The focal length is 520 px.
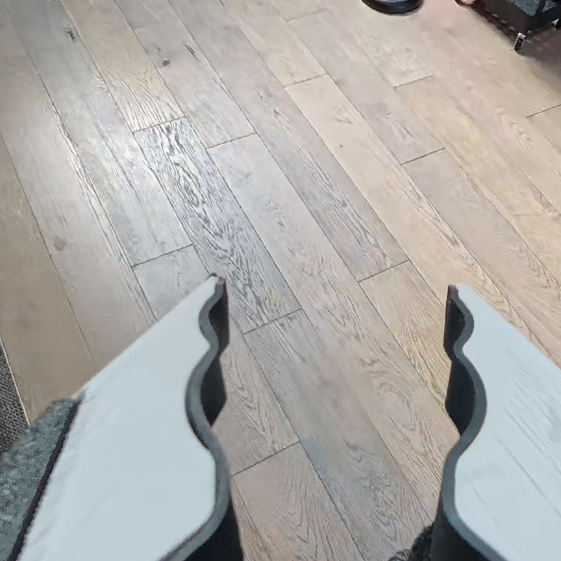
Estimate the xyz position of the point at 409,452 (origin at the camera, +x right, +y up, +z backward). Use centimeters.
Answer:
(29.4, -39.9, -111.2)

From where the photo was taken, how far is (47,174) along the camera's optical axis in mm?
1580

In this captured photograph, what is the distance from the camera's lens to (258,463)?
1.114m

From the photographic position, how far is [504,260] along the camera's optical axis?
1.402 meters

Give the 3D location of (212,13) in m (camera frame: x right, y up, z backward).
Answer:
(-0.213, 0.897, -1.995)

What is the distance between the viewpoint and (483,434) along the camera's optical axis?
81mm

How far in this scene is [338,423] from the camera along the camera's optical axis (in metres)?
1.158

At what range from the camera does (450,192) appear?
1.538 m

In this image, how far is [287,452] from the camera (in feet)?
3.683

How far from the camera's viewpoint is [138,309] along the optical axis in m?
1.336

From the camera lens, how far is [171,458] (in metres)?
0.081

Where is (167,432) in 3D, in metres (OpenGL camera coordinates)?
(-0.018, -0.026, -0.086)
